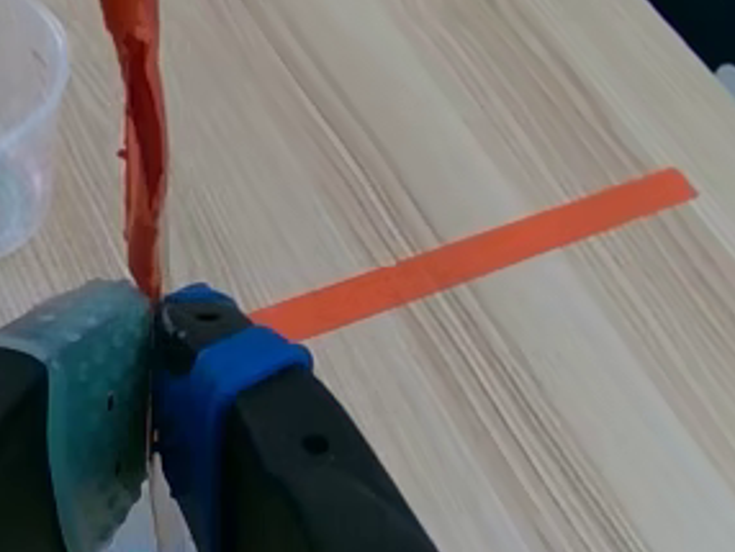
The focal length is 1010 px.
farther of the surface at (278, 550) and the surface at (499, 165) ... The surface at (499, 165)
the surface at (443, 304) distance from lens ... 454 mm
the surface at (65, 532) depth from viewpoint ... 101 mm
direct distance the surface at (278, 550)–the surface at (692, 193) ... 474 mm
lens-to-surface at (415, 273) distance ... 459 mm
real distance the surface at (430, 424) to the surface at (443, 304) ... 60 mm
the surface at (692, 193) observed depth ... 523 mm
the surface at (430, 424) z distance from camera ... 420 mm
